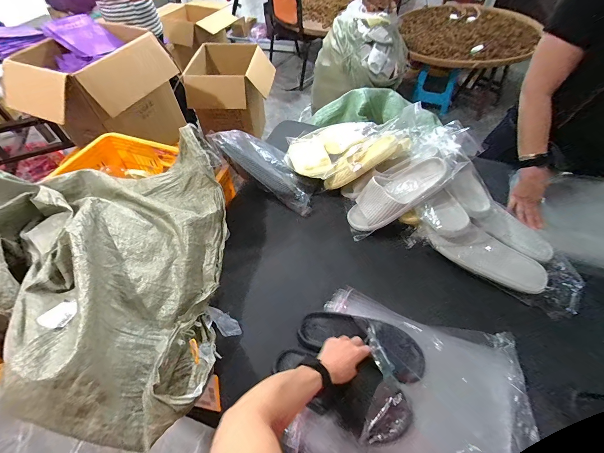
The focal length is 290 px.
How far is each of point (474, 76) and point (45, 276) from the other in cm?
282.6

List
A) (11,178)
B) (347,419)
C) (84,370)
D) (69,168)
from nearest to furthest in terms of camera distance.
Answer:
1. (84,370)
2. (347,419)
3. (11,178)
4. (69,168)

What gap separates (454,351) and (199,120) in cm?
210.3

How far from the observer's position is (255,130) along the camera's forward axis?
7.180 ft

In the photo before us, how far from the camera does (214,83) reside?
6.171 ft

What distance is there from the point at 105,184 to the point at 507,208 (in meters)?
1.087

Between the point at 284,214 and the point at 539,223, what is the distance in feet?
2.380

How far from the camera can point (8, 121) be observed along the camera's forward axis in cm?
199.0

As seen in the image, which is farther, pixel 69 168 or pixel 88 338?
pixel 69 168

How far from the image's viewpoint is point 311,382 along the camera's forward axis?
1.506 ft

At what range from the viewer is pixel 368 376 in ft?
1.751

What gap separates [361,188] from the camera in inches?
32.78

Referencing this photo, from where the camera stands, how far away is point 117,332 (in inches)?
21.34

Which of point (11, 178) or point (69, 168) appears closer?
point (11, 178)

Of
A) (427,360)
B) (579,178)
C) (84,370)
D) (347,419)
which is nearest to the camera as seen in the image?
(84,370)

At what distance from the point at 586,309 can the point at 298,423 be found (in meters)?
0.671

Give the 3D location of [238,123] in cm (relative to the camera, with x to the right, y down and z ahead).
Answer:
(-45.4, -74.3, 206.5)

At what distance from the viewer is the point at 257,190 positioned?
2.891 feet

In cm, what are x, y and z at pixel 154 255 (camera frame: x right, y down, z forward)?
(-32.6, 6.5, 63.5)

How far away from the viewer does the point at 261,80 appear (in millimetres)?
1994

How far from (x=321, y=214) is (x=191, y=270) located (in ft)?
1.310

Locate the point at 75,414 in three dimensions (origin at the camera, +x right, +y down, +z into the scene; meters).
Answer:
(-0.325, 0.271, 0.414)

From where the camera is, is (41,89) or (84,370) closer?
(84,370)
